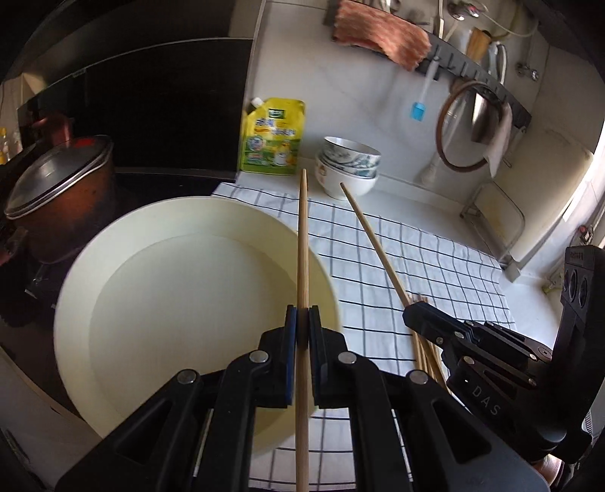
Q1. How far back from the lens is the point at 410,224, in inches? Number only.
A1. 19.3

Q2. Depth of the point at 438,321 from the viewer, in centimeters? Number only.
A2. 13.3

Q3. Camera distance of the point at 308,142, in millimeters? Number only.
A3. 488

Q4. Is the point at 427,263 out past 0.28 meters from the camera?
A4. Yes.

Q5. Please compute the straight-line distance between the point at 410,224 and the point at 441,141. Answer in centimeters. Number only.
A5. 20.7

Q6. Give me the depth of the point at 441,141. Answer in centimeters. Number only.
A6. 38.9

